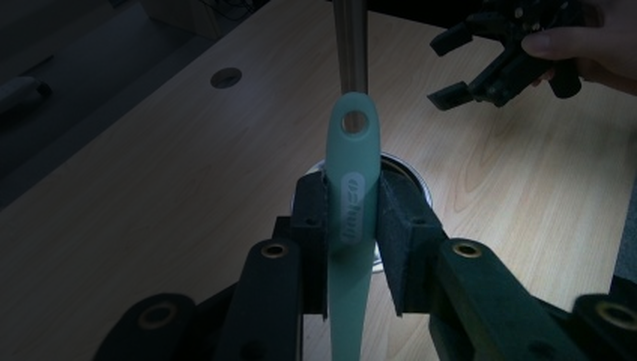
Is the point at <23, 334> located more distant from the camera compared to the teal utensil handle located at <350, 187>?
yes
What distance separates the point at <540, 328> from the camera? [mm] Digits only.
50
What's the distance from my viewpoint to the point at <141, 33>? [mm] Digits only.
1813
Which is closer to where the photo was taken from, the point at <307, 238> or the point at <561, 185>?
point at <307, 238>
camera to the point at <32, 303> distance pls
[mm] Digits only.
333
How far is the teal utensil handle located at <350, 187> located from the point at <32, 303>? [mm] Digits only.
401
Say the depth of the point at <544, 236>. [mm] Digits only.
304
